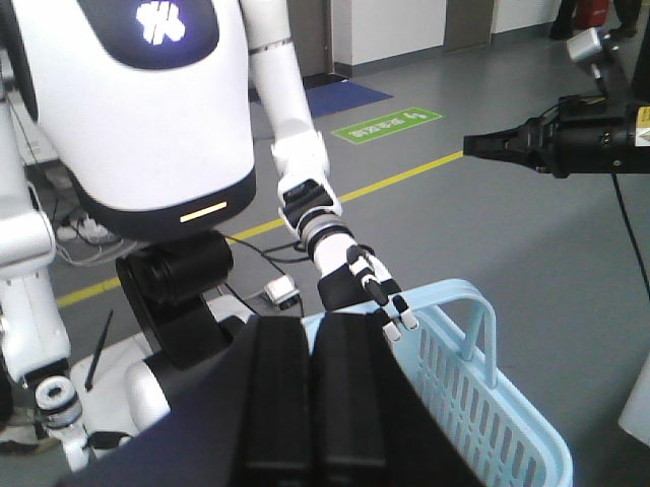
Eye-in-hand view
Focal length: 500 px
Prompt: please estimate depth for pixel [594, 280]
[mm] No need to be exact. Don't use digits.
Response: one thousand eight hundred forty-nine millimetres

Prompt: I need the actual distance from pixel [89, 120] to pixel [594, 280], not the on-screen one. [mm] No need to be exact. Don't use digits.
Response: one thousand eight hundred twenty-two millimetres

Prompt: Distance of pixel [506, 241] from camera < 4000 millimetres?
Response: yep

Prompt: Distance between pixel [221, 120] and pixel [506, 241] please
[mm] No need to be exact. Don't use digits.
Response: one thousand six hundred seventy-four millimetres

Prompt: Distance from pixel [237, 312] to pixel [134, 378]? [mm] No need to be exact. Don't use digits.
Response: two hundred fifty-three millimetres

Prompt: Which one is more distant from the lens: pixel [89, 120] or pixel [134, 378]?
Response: pixel [134, 378]

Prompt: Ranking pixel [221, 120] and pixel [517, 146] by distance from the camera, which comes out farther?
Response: pixel [221, 120]

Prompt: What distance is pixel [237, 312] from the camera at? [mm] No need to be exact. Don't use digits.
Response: one thousand one hundred twenty-four millimetres

